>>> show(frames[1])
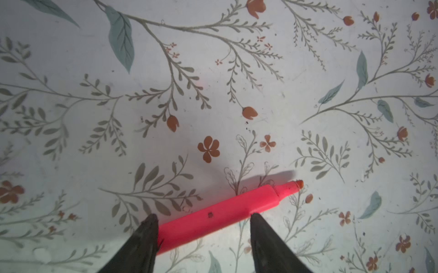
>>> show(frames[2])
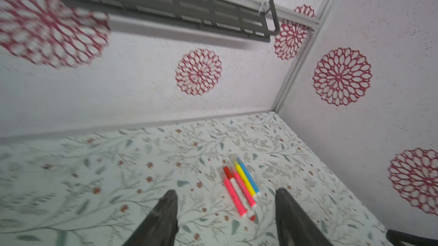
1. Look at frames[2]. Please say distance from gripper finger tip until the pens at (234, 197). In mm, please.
Close to 404mm.
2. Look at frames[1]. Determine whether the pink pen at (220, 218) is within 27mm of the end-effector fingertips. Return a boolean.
true
